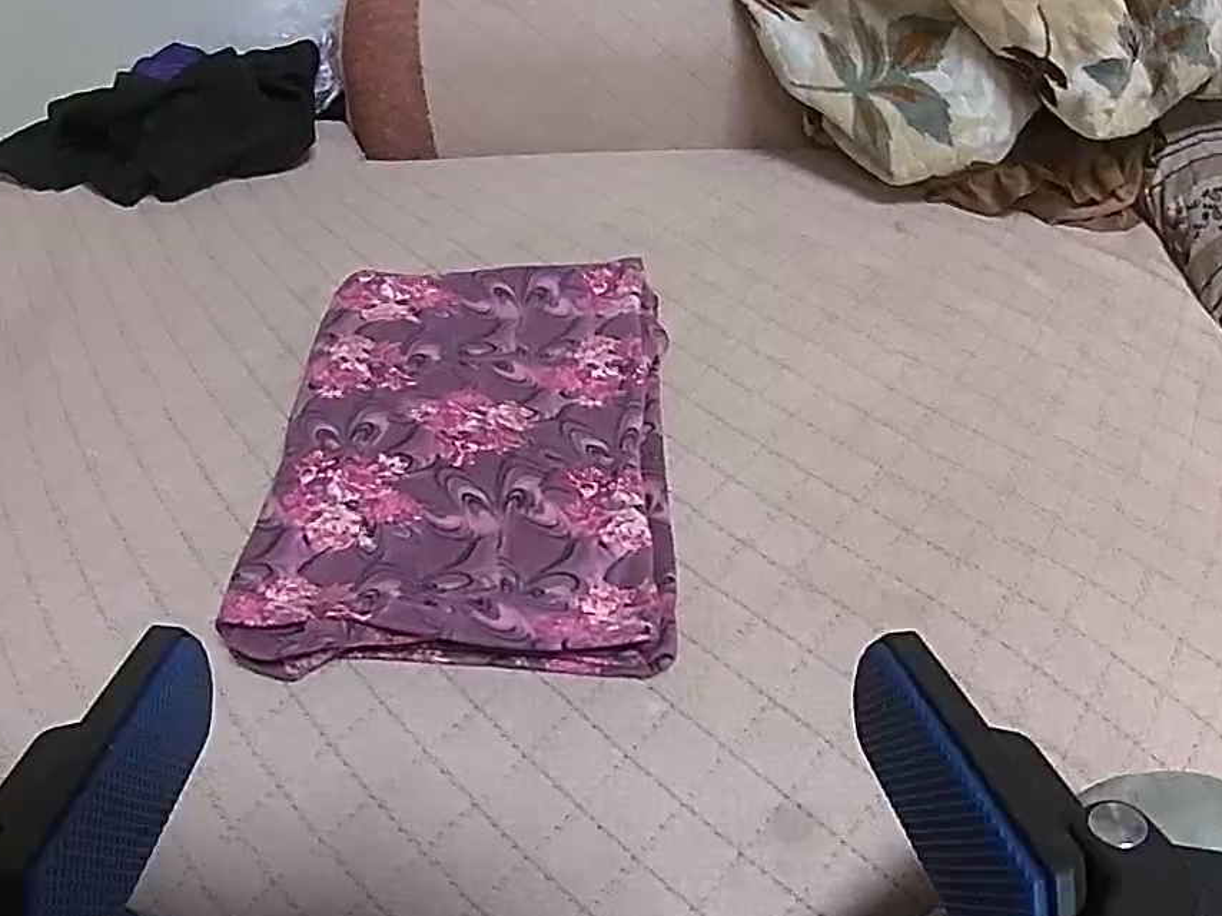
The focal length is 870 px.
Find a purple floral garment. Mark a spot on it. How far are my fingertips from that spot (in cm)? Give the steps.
Where the fingertips would meet: at (541, 620), depth ≈ 12.9 cm
Purple floral garment: at (465, 498), depth ≈ 45.1 cm
Ahead = object depth - fingertip depth = 45.1 - 12.9 = 32.2 cm
Right of the fingertips ≈ -3.7 cm
Down from the fingertips ≈ 2.5 cm
Total distance = √(ahead² + right² + down²) = √(32.2² + (-3.7)² + 2.5²) = 32.5 cm
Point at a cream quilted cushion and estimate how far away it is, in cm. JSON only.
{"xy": [998, 440], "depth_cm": 48.7}
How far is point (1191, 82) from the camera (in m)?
0.525
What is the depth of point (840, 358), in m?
0.562
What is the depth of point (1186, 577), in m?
0.381
